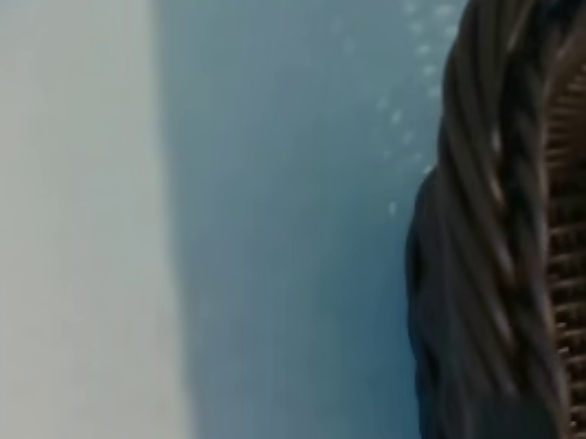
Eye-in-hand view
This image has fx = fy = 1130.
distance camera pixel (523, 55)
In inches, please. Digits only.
6.3

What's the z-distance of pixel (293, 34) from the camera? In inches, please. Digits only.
9.0

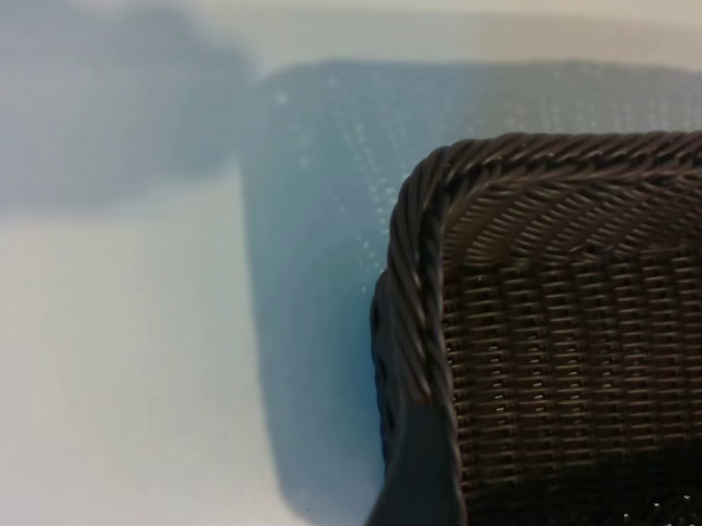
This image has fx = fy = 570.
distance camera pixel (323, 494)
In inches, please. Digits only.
8.7

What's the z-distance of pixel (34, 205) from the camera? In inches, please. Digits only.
7.7

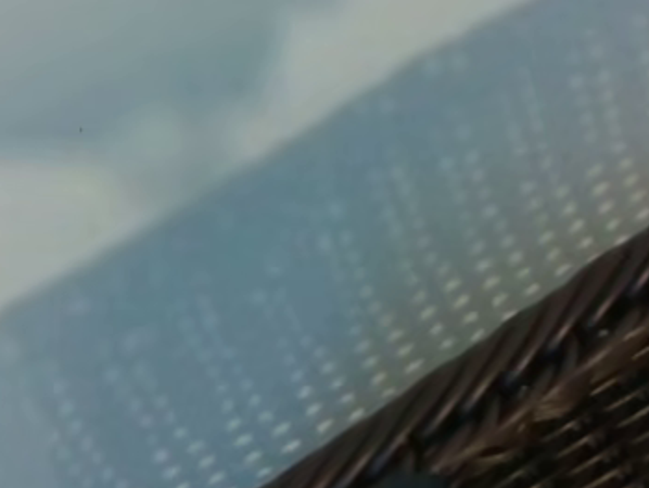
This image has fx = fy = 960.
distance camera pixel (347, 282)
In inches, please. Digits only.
9.9

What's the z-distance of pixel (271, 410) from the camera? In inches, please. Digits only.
9.5

